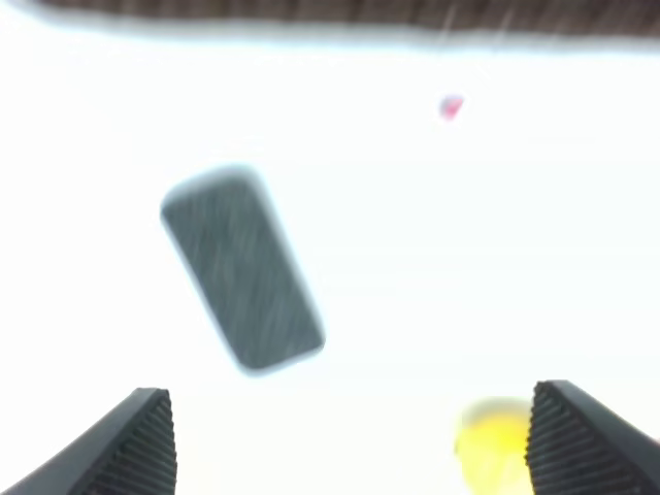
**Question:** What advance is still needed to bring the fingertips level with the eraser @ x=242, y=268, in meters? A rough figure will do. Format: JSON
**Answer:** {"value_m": 0.18}

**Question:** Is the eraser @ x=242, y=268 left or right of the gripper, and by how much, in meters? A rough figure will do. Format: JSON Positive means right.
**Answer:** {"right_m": -0.05}

